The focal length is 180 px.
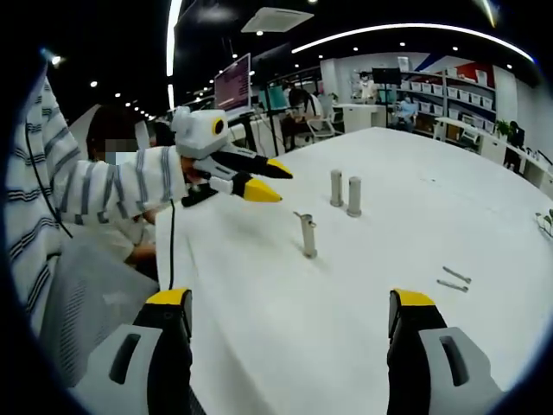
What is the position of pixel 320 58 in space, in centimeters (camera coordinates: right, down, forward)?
(111.5, -488.1, 425.7)

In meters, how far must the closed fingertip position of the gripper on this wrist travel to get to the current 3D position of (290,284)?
0.086

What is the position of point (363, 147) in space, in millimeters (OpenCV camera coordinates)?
(284, -233, 596)

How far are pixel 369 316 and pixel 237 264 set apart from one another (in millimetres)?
185

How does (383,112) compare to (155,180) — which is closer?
(155,180)

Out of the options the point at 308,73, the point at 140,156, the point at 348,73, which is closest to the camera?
the point at 140,156

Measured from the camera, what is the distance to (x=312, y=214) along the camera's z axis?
31.7 cm

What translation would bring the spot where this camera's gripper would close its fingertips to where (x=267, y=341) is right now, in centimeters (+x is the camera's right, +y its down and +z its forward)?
(-2.2, 6.8, 2.6)

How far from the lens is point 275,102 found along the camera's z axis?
1.648 meters

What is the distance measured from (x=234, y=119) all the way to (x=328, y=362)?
2.263 ft

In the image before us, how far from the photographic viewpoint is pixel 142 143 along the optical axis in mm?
3821

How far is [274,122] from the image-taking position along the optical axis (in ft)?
6.309

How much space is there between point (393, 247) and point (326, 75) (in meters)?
6.215

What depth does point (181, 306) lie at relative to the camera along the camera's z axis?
74 mm

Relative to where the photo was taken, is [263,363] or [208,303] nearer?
[263,363]

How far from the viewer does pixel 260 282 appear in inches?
8.53

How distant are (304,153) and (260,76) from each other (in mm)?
1558

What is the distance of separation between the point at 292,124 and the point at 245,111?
1.744m

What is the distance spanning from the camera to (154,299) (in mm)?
74

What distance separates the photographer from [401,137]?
71.1 centimetres

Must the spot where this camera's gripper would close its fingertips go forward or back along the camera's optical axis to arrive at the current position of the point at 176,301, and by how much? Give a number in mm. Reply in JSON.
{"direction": "back", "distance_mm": 48}

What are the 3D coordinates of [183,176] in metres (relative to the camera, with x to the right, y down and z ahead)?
(-0.158, -0.054, 0.252)

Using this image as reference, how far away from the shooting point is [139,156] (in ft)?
0.719

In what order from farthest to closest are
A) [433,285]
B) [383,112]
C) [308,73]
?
[308,73], [383,112], [433,285]

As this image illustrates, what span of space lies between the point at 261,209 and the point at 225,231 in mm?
83

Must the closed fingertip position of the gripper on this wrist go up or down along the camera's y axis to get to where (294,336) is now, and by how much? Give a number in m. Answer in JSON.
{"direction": "down", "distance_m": 0.062}
